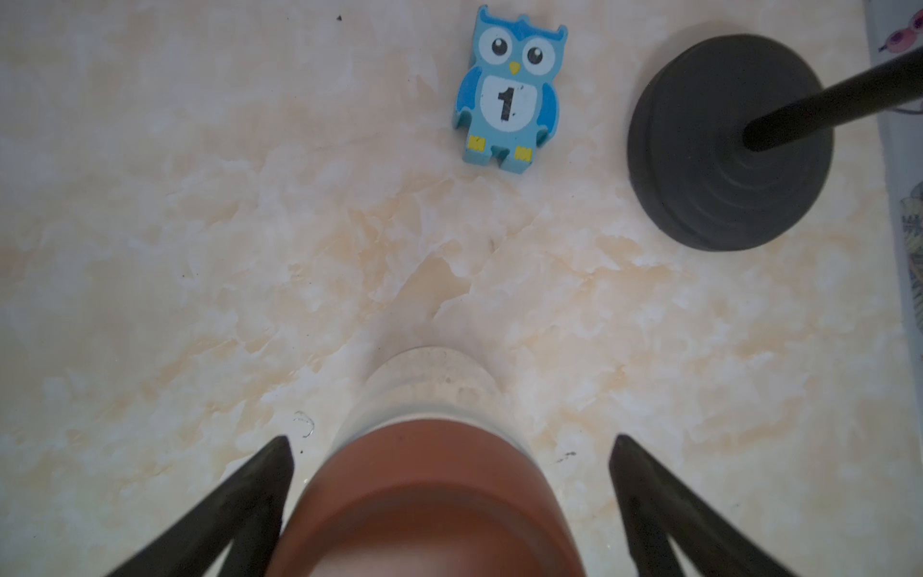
Measured from the fingertips, the reddish-brown lid seen at (428,499) is 2.6 centimetres away.
